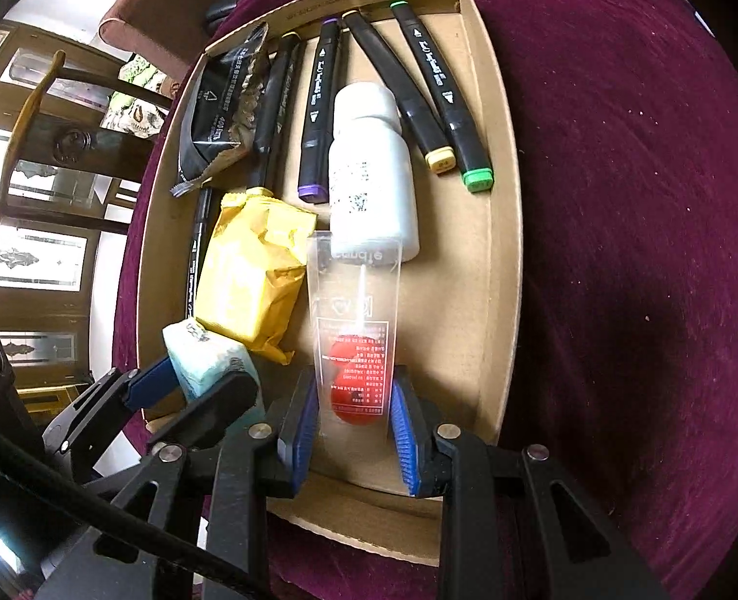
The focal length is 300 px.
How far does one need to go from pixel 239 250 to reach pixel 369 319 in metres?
0.071

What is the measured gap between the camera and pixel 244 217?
132 mm

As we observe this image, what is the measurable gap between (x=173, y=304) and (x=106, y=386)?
0.076 meters

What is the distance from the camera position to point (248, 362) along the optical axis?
0.113 metres

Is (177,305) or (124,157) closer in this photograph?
(177,305)

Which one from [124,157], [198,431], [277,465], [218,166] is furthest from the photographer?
[124,157]

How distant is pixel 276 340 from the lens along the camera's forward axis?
5.42 inches

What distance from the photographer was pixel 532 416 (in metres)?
0.108

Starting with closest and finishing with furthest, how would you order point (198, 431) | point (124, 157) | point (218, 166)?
point (198, 431)
point (218, 166)
point (124, 157)

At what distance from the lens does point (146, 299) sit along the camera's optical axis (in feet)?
0.516

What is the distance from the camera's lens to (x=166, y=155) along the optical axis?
155 millimetres

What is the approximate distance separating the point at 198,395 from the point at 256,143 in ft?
0.434

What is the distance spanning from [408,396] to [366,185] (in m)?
0.073

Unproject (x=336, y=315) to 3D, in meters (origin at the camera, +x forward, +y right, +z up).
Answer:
(0.099, -0.011, -0.005)

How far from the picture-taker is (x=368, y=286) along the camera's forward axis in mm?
96

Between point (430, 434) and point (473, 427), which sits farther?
point (473, 427)

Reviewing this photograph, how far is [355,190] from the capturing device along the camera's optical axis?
0.101m

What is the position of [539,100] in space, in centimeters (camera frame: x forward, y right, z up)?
(10.7, 8.7, 9.9)

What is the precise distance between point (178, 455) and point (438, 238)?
12.2cm

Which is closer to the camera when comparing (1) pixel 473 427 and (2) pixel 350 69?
(1) pixel 473 427

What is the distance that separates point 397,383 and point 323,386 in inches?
1.08

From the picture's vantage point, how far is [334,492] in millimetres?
123

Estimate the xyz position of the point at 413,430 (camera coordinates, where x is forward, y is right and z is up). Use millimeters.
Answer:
(78, 13, -37)
